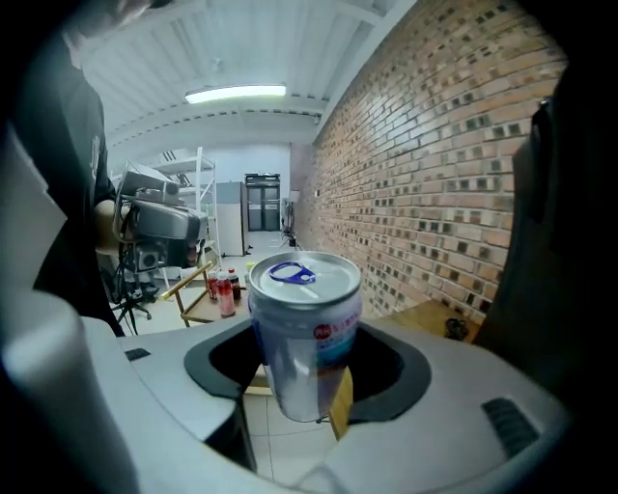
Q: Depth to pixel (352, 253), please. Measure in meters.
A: Roughly 1.348 meters.
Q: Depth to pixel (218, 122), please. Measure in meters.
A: Roughly 1.979 meters.
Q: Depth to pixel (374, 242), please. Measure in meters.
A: Roughly 1.028 meters.
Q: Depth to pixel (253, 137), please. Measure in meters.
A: Roughly 2.194 meters.
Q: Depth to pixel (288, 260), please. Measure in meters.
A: Roughly 0.094 meters.
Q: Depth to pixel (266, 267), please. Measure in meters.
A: Roughly 0.085 meters.
